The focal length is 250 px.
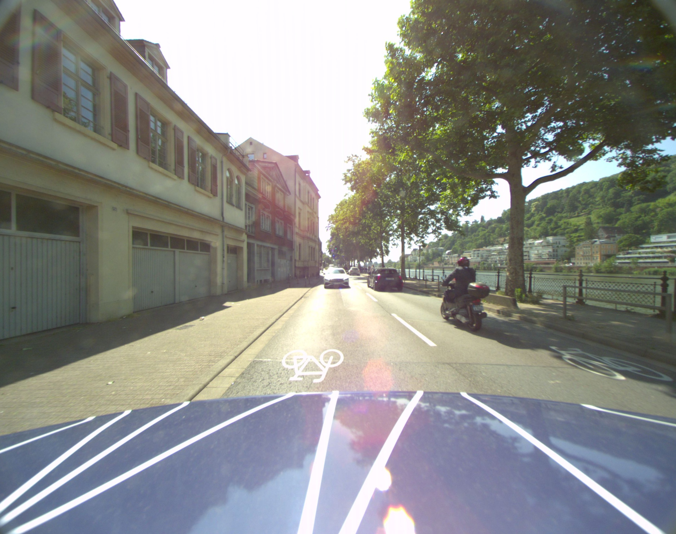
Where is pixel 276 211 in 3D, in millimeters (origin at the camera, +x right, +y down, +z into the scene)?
(-6032, -5393, 24351)

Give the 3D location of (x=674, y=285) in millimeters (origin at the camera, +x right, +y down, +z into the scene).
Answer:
(8900, 495, 6642)

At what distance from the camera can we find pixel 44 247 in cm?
573

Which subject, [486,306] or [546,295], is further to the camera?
[546,295]

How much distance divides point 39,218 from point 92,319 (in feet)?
8.71

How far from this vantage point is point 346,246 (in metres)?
71.9

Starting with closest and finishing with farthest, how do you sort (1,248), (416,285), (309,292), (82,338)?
1. (1,248)
2. (82,338)
3. (309,292)
4. (416,285)

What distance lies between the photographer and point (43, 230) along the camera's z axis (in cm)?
569

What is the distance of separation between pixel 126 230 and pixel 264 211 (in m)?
14.6

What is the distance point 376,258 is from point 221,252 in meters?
52.4

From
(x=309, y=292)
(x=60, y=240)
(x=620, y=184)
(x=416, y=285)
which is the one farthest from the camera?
(x=416, y=285)

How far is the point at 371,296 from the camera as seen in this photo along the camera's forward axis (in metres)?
13.1

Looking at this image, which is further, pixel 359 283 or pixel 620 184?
pixel 359 283

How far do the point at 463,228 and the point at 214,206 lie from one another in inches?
771

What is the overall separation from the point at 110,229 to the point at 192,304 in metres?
4.49

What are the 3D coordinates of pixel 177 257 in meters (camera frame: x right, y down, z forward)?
(-6.59, -0.39, 10.15)

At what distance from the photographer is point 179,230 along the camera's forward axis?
984 cm

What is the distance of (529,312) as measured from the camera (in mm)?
8408

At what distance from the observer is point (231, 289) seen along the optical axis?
15.2 metres

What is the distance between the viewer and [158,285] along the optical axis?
9133 mm

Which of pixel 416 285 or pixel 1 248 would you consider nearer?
pixel 1 248

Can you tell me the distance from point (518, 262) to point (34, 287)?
1449 cm

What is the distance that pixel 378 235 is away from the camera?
1594 inches
